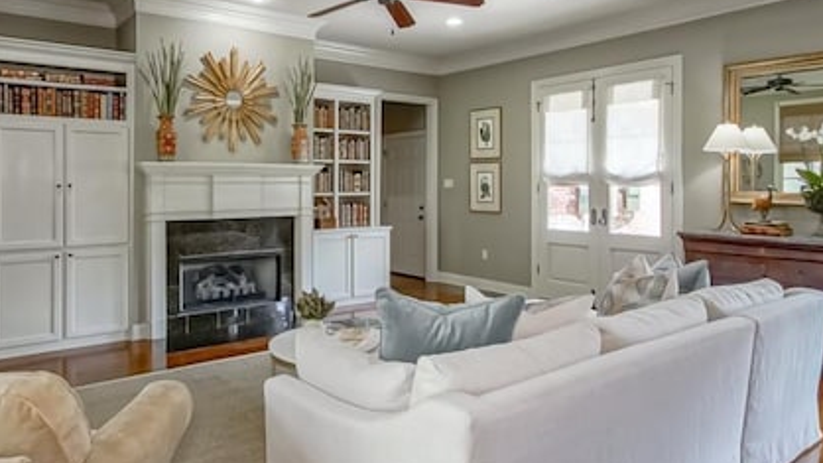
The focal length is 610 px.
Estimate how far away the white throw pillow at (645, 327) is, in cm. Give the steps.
Edges: (600, 335), (707, 308)
Actual span ≈ 39.1 cm
Span in the image = √((707 − 600)² + (335 − 308)²) = 110 px
Depth = focal length × actual span ÷ span in the image = 610 × 39.1 ÷ 110 = 216.8 cm
